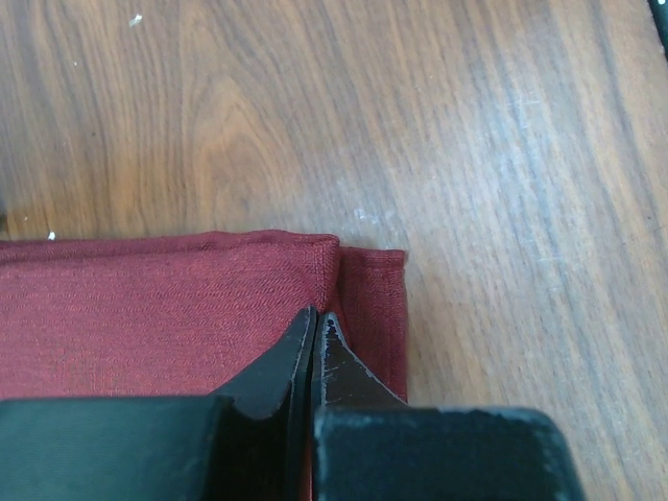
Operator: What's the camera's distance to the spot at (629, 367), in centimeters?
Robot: Approx. 14.5 cm
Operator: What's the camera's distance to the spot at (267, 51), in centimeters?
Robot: Approx. 18.3 cm
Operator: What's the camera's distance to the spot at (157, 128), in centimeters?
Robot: Approx. 19.8 cm
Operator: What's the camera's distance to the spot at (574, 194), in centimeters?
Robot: Approx. 15.0 cm
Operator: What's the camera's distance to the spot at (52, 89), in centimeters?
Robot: Approx. 21.6 cm
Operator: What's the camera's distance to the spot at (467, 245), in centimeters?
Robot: Approx. 16.0 cm
